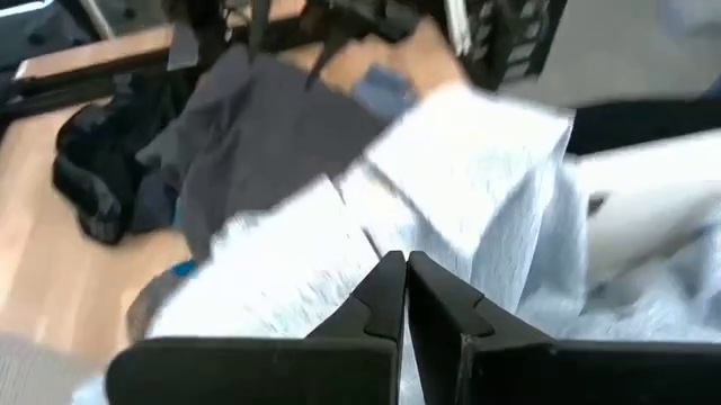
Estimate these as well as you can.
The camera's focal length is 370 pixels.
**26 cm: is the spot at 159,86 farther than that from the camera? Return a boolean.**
True

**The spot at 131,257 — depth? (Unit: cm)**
Around 42.8 cm.

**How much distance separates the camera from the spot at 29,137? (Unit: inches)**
Around 22.0 in.

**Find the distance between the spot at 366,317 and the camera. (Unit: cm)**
Around 6.5 cm.

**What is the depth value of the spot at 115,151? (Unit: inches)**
Around 19.3 in.

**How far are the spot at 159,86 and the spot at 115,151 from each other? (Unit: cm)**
Around 14.3 cm.

